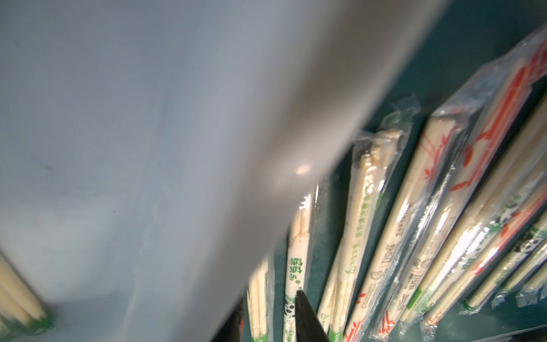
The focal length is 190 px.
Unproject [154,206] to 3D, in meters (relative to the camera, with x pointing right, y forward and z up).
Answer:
(-0.050, 0.081, -0.011)

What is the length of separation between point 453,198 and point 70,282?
20.8 cm

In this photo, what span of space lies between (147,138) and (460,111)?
0.418 ft

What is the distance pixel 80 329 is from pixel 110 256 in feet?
0.234

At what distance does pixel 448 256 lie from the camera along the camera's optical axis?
0.139 m

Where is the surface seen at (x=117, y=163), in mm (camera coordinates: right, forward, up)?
(-57, 71, 6)

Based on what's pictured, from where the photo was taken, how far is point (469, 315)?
0.707ft

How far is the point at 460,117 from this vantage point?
0.274ft

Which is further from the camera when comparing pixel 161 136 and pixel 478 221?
pixel 478 221

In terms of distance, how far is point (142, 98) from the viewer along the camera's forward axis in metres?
0.063

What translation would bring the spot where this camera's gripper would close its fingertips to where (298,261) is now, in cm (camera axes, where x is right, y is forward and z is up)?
(1.7, 2.1, 0.4)

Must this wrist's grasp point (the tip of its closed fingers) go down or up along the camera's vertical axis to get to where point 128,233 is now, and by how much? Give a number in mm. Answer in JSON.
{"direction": "up", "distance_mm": 28}

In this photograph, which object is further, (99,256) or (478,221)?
(478,221)

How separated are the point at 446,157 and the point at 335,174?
2.32 inches

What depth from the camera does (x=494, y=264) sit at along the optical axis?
0.550 ft

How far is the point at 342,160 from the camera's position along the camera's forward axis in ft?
0.281

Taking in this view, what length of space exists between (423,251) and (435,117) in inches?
3.70

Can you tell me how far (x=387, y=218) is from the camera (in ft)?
0.368

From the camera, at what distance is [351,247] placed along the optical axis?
0.110 m

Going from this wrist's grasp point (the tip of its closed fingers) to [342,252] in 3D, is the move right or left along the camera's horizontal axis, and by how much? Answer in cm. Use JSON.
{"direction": "right", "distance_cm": 4.3}

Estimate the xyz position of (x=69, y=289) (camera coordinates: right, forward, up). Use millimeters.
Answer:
(-105, 99, -53)

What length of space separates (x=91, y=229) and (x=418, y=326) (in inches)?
11.79

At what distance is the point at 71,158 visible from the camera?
68 mm

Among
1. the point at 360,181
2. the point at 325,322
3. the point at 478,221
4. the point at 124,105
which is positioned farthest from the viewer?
the point at 325,322

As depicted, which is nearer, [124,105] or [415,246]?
[124,105]

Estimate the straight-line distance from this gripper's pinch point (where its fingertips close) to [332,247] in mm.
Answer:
45

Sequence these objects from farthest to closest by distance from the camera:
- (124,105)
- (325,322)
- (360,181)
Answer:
(325,322)
(360,181)
(124,105)
